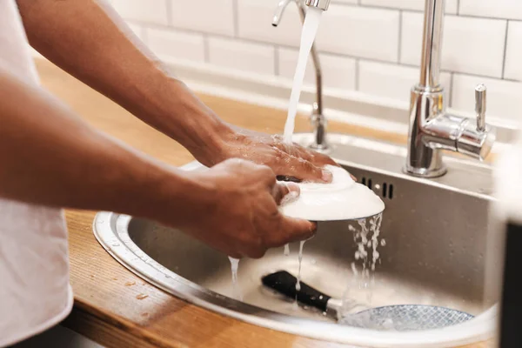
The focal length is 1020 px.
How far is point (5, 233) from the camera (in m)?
1.08
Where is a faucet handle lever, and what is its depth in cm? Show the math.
Pixel: (480, 106)
Edges: (479, 83), (480, 130)
Apparent span = sqrt((480 - 479)**2 + (130 - 83)**2) = 47 px
Physical span ~ 6.5 cm
Depth = focal length * physical span / apparent span = 1020 * 6.5 / 47 = 141.1 cm
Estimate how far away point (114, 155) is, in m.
1.01
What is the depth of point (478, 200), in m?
1.43
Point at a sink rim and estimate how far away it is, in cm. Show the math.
Pixel: (277, 321)
Edges: (97, 237), (493, 331)
Apparent span = sqrt((493 - 97)**2 + (331 - 237)**2) = 407 px
Physical span ~ 47.2 cm
Depth = focal length * physical span / apparent span = 1020 * 47.2 / 407 = 118.3 cm
